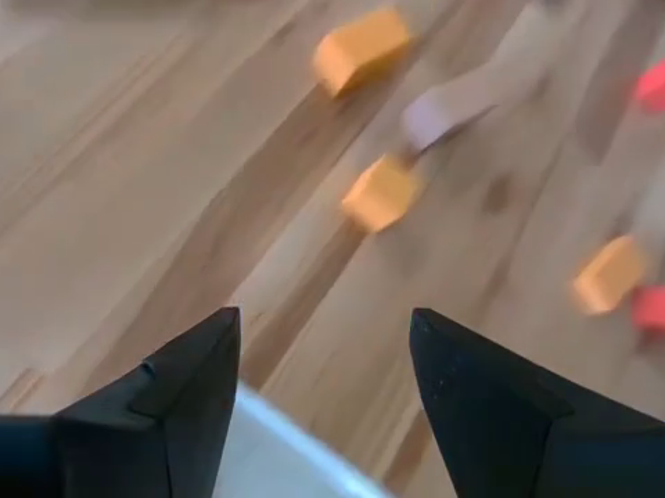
- From the viewpoint of someone looking back toward the camera, is the orange block at (366,46) right of the plain wood block at (613,274)?
- yes
- Numbering them 1 and 2 from the right in this photo, which gets number 1, the plain wood block at (613,274) or the orange block at (366,46)?
- the plain wood block
- Would a line sliding down from the top of the photo reach the orange block at (366,46) before the plain wood block at (613,274)?
- yes
- Reading the photo row by row from the bottom, which of the plain wood block at (613,274) or the orange block at (366,46) would you reach first?
- the plain wood block
